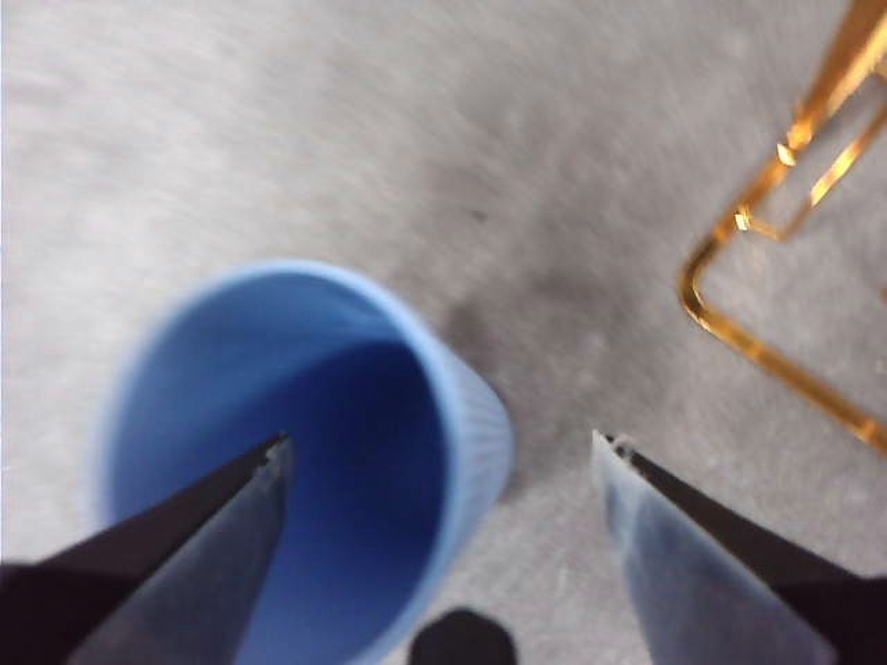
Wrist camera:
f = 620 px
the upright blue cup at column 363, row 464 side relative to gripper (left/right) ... left
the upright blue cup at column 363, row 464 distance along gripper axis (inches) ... 2.8
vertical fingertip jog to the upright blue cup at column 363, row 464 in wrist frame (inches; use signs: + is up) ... -2.0
